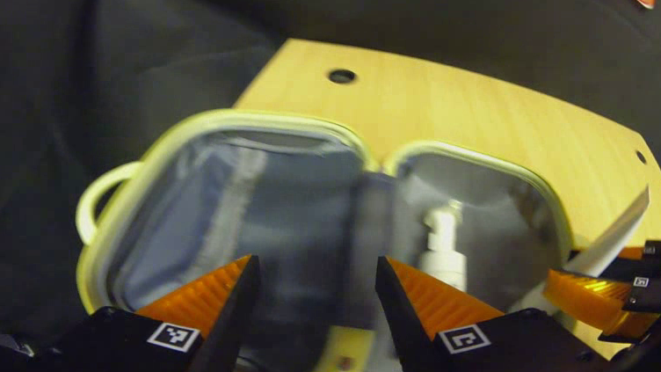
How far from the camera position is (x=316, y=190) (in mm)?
313

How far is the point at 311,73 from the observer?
497 mm

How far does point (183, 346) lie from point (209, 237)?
0.236 m

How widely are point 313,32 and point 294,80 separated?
12.6cm

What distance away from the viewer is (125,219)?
0.772ft

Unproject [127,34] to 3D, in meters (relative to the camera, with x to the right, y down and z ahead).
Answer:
(-0.460, -0.364, 0.417)

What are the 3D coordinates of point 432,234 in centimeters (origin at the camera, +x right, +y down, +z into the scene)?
(10.6, 6.0, 27.8)

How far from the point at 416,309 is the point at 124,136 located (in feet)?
2.495

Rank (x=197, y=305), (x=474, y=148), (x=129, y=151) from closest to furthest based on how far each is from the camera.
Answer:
(x=197, y=305)
(x=474, y=148)
(x=129, y=151)

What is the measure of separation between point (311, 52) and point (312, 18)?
0.329 ft

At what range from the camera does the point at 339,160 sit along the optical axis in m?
0.327

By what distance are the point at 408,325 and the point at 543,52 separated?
60.9 cm

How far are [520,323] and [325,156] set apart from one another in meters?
0.291

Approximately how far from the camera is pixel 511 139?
428 mm

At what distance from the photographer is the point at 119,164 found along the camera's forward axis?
60.1cm

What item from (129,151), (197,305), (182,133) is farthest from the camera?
(129,151)

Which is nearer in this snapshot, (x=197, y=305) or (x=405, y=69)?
(x=197, y=305)

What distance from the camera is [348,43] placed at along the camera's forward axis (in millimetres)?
507

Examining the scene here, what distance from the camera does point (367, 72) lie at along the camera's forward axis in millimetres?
500

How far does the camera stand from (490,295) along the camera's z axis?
0.246 metres

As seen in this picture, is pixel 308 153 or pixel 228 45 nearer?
pixel 308 153

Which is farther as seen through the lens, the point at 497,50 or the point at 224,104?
the point at 224,104

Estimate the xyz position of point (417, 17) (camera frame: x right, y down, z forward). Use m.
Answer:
(0.160, -0.336, 0.400)
